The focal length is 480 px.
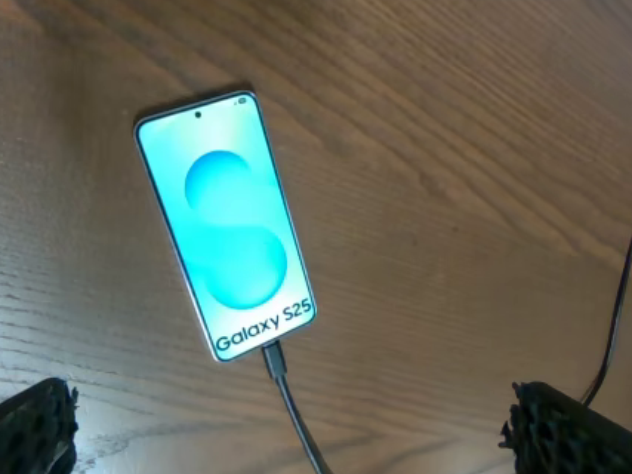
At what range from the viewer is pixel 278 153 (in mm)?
286

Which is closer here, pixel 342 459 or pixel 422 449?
pixel 342 459

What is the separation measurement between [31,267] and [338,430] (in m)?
0.228

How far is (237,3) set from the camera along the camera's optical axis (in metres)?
0.260

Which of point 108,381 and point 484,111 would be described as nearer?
point 108,381

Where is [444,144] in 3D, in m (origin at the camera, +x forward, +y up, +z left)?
(0.346, 0.066, -0.091)

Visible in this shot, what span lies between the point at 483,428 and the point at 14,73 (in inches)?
16.68

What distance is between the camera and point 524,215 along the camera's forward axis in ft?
1.309

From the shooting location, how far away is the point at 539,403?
8.6 cm

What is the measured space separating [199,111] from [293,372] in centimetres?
17.4

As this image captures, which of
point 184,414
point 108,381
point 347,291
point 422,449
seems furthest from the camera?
point 422,449

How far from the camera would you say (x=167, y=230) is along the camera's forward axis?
0.256m

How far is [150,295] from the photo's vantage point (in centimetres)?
26.2

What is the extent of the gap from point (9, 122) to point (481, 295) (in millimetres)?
340

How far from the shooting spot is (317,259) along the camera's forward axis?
12.23 inches

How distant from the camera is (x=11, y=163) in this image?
0.220 meters

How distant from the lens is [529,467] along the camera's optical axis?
90 mm

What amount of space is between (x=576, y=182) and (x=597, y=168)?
2.9cm

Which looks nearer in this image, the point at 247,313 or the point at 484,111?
the point at 247,313

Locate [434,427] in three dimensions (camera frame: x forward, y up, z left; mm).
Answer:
(388, -152, -94)

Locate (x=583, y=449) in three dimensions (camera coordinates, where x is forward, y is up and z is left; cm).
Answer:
(7.4, -3.2, -4.0)

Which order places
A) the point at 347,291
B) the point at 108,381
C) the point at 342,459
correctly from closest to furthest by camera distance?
the point at 108,381 < the point at 347,291 < the point at 342,459

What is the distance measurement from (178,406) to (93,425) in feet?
0.154
